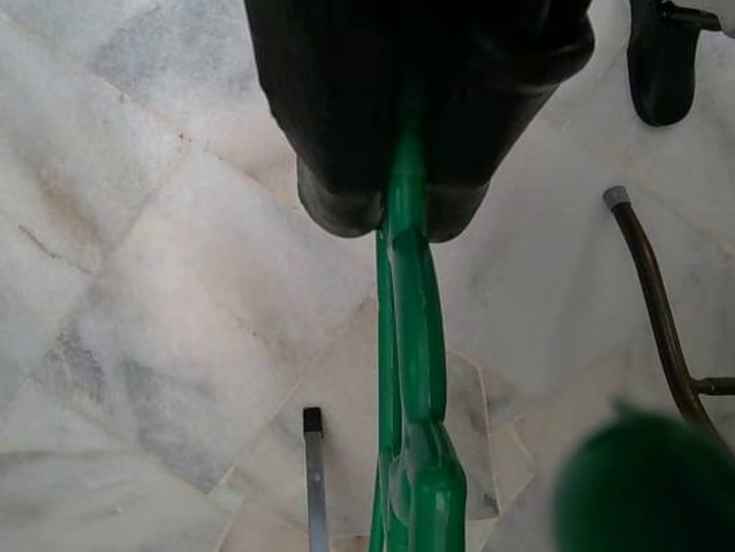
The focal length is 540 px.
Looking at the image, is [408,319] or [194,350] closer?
[408,319]

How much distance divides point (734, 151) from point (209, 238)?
618 millimetres

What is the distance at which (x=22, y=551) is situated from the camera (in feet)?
2.146

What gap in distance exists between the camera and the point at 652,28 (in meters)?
0.587

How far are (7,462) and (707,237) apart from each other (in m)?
0.884

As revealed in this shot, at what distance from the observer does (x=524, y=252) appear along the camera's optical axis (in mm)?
632

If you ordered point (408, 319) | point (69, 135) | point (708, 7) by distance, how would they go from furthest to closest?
point (69, 135)
point (708, 7)
point (408, 319)

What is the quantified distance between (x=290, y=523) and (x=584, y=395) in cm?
39.6

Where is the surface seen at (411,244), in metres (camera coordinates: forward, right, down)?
(0.067, 0.005, -0.004)

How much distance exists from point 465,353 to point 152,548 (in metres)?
0.457

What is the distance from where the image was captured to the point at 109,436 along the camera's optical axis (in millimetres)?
641

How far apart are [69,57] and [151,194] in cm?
17.4

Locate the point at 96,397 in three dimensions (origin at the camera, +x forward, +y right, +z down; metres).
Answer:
(0.636, -0.325, 0.146)

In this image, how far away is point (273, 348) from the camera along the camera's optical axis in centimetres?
63.5

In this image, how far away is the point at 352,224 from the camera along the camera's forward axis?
0.275 feet

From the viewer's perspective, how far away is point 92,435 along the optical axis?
2.100ft

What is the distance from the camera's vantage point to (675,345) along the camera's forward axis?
53.4 cm

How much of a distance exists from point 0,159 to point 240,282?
0.304 metres

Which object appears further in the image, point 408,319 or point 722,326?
point 722,326

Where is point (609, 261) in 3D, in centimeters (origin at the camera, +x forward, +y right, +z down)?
(63.8, 28.6, -1.7)

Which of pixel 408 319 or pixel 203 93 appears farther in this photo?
pixel 203 93

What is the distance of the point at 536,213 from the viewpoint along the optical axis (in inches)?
24.65

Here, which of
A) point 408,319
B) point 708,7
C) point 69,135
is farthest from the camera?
point 69,135
